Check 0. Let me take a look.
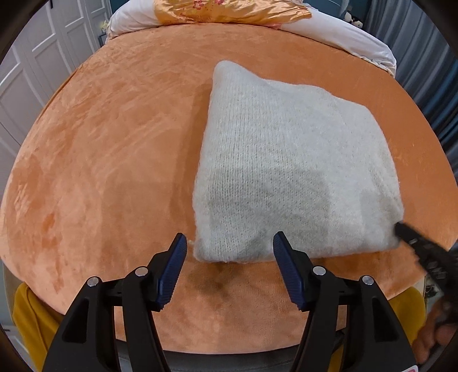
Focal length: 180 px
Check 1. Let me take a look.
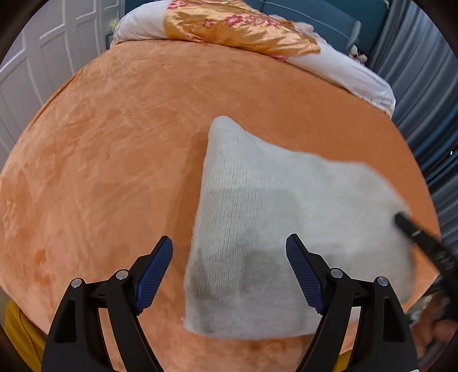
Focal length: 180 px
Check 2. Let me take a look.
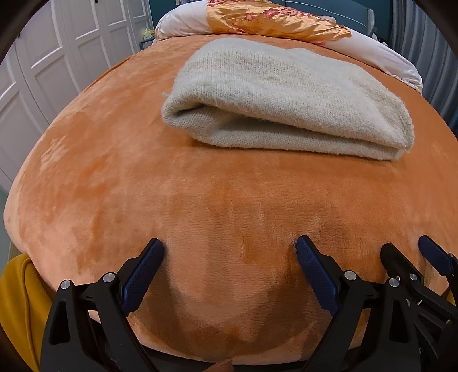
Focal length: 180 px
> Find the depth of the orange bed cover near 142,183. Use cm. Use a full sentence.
The camera sees the orange bed cover near 142,183 at a depth of 12.9 centimeters.
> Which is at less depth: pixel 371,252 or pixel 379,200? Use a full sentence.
Between pixel 371,252 and pixel 379,200, the one that comes first in depth is pixel 371,252.
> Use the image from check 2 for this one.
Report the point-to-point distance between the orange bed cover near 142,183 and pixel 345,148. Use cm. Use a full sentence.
The distance separating the orange bed cover near 142,183 and pixel 345,148 is roughly 17.4 centimeters.
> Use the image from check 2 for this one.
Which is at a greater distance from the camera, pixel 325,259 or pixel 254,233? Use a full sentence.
Checking pixel 325,259 against pixel 254,233, the farther from the camera turns out to be pixel 254,233.
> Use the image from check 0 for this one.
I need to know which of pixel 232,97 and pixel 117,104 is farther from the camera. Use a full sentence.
For pixel 232,97 versus pixel 117,104, the deeper object is pixel 117,104.
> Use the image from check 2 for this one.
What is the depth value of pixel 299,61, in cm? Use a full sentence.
The camera sees pixel 299,61 at a depth of 13.0 centimeters.
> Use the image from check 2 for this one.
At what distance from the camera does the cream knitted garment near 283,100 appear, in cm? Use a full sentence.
The depth of the cream knitted garment near 283,100 is 10.7 centimeters.
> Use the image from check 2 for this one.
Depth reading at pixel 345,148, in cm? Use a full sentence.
From where the picture was taken, pixel 345,148 is about 13.2 centimeters away.
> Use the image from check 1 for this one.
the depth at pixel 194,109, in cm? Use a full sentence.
The distance from the camera to pixel 194,109 is 32.7 centimeters.
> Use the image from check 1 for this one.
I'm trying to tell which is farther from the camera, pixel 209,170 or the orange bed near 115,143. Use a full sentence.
Given pixel 209,170 and the orange bed near 115,143, the farther one from the lens is the orange bed near 115,143.
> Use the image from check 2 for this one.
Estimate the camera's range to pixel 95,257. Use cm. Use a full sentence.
Along the camera's viewing axis, pixel 95,257 is 9.6 centimeters out.
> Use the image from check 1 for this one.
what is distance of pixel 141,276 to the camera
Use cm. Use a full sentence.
Pixel 141,276 appears at a camera distance of 7.1 centimeters.
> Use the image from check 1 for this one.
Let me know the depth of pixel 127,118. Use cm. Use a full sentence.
Measured from the camera, pixel 127,118 is 29.0 centimeters away.
